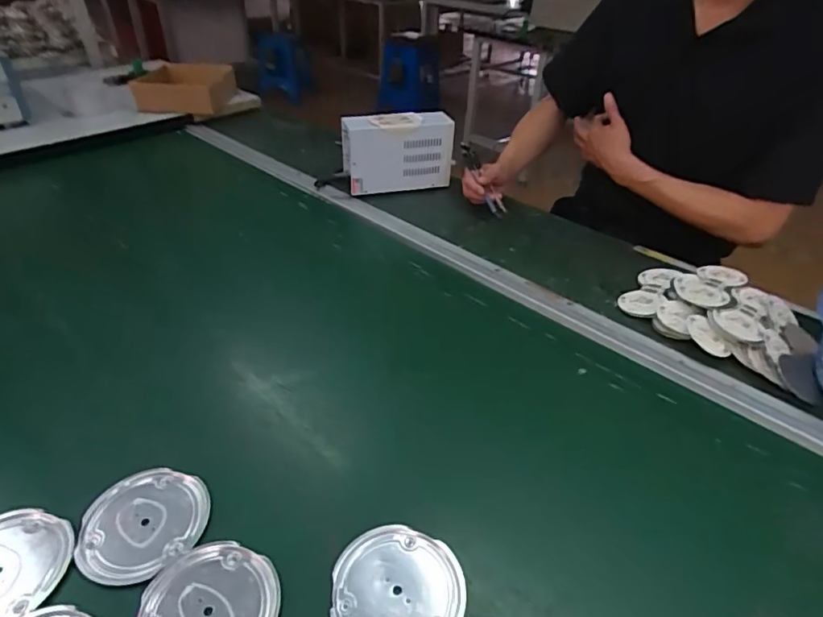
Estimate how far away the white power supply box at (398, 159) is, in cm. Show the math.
Endpoints: (342, 153), (452, 153)
True size ~ 21.7 cm
Apparent size = 452 - 342 = 110 px
Focal length ~ 510 px
Distance = focal length * true size / apparent size = 510 * 21.7 / 110 = 100.6 cm
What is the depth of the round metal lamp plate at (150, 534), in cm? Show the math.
Endpoints: (80, 572), (203, 481)
True size ~ 13.6 cm
Apparent size = sqrt((203 - 80)**2 + (572 - 481)**2) = 153 px
Distance = focal length * true size / apparent size = 510 * 13.6 / 153 = 45.3 cm
